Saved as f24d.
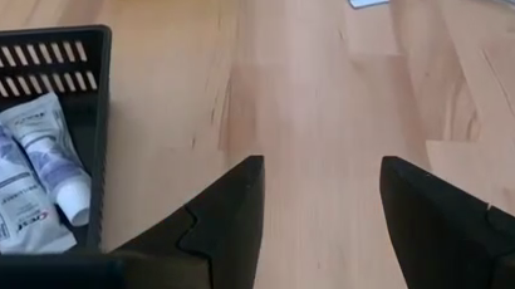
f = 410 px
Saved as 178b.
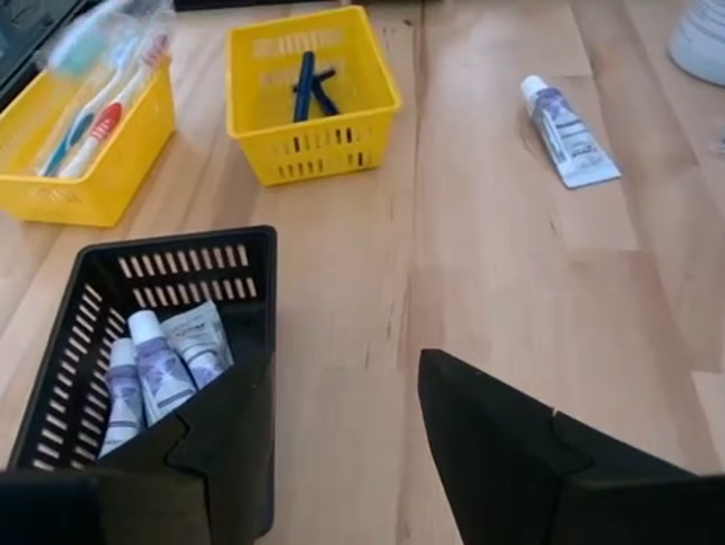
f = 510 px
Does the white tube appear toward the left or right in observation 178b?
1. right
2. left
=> 1. right
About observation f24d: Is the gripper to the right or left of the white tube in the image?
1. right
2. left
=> 1. right
